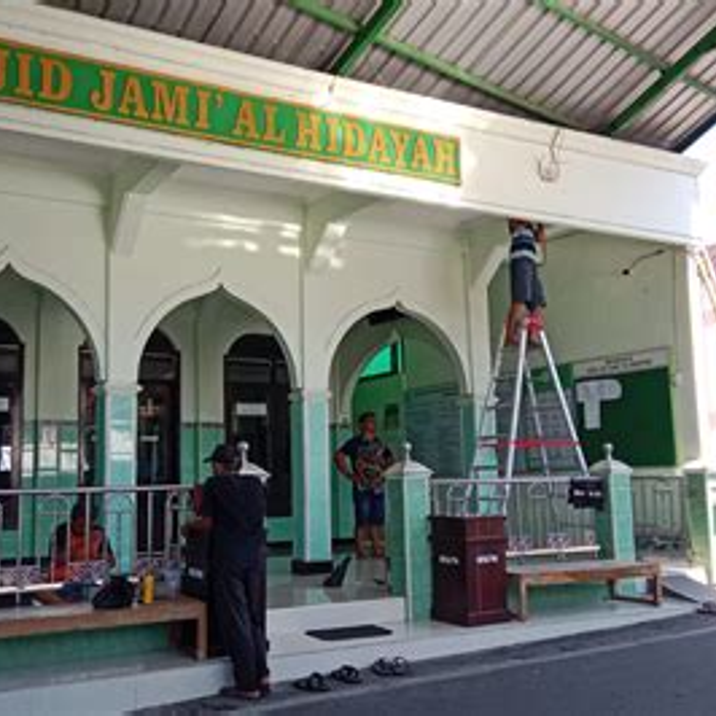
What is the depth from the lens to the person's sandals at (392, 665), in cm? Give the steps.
Edge pixels: (369, 667), (411, 667)
True span across the line of sight ≈ 26.8 cm
Apparent span = 411 − 369 = 42 px
Focal length ≈ 920 px
Distance from the camera = focal length × true span / apparent span = 920 × 26.8 / 42 = 587.0 cm
